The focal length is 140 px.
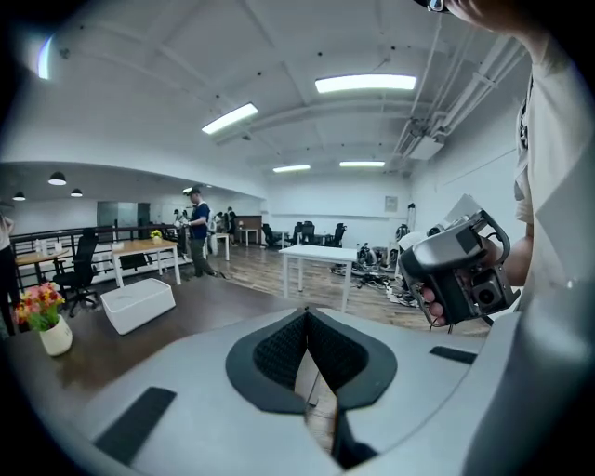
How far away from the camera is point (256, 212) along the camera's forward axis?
6065 mm

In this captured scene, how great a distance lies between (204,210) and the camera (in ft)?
6.868

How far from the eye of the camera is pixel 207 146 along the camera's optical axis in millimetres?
3194

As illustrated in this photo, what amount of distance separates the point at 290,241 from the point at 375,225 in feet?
10.945

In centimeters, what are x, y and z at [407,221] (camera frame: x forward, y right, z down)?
(444.8, 373.5, -62.8)

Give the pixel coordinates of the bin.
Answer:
(138, 304)

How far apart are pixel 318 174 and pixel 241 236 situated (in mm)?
4422

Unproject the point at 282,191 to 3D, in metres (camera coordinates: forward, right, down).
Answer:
(5.923, -0.978, -2.051)

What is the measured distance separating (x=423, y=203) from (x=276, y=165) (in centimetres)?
507.6

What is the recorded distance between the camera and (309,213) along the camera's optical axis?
5.704m

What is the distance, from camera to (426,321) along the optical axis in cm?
130.3

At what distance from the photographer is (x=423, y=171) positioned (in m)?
3.218

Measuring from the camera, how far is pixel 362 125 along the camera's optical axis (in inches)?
106.11

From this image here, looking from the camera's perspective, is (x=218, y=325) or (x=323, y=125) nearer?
(x=218, y=325)

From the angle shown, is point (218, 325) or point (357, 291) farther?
point (357, 291)

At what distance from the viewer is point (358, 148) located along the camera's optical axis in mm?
3711

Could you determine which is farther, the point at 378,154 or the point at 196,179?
the point at 378,154

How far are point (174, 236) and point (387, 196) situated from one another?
6.875m
